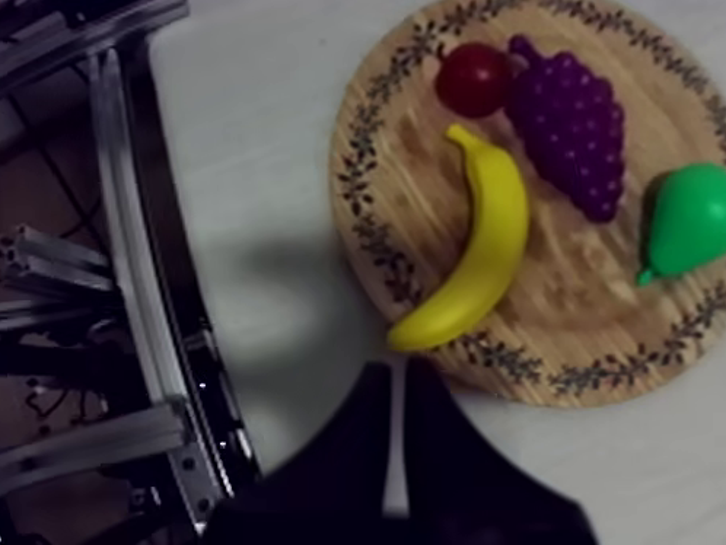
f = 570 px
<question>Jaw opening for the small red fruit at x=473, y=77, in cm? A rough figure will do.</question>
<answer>4 centimeters.</answer>
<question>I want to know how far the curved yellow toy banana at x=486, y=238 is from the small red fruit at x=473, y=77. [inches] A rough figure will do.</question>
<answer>4 inches.</answer>
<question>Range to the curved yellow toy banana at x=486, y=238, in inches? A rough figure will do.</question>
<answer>12 inches.</answer>
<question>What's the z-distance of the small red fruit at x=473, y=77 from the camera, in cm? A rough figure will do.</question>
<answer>33 centimeters.</answer>
